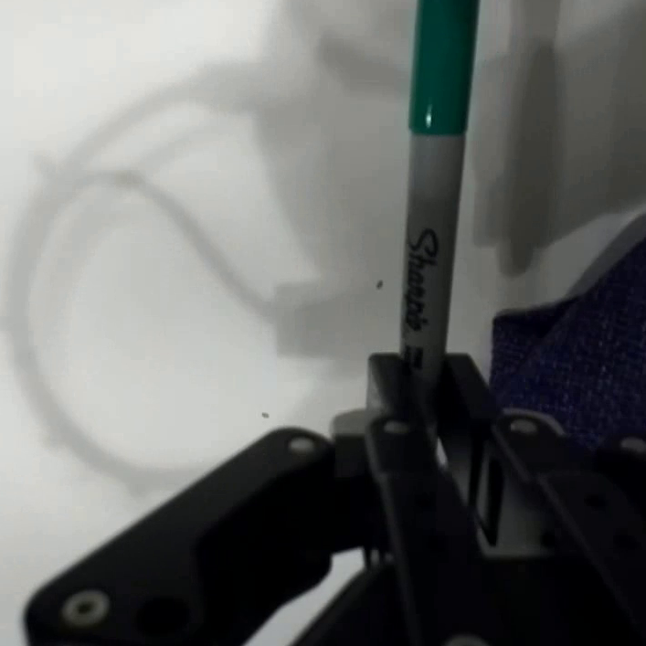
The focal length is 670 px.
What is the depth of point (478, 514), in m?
0.14
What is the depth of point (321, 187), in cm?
22.6
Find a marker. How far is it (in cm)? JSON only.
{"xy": [433, 215], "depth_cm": 14.8}
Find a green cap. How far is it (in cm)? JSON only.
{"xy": [444, 62], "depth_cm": 13.8}
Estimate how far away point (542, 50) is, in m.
0.21
